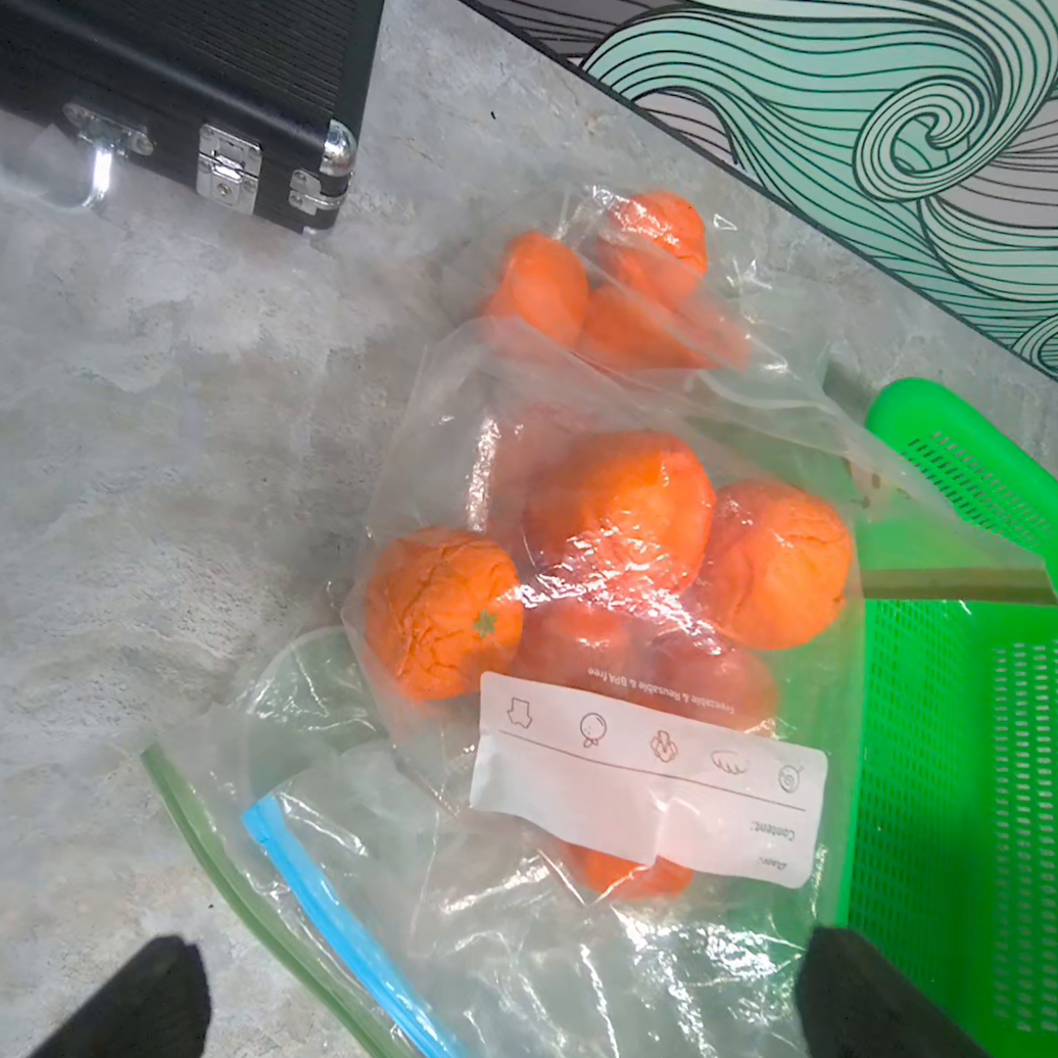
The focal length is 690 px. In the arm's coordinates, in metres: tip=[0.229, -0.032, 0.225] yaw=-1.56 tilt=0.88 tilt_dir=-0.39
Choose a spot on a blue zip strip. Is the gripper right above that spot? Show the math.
Blue zip strip: pixel (353, 943)
Spot straight below the gripper: (291, 868)
Error right in the picture ≈ 0.024 m
Error up in the picture ≈ -0.023 m
Picture right, in the arm's axes = (cos(yaw), sin(yaw)) = (cos(-1.56), sin(-1.56)) = (0.011, -1.000)
Picture up, in the arm's axes = (-sin(yaw), cos(yaw)) = (1.000, 0.011)
Move = error right × picture right + error up × picture up = 0.024 × (0.011, -1.000) + (-0.023) × (1.000, 0.011) = (-0.023, -0.024) m
New position = tip + move = (0.229, -0.032) + (-0.023, -0.024) = (0.206, -0.056) m
Distance to move = √((-0.023)² + (-0.024)²) = 0.033 m
Lined up (within 0.02 m)? 0.033 ≥ 0.02, so no
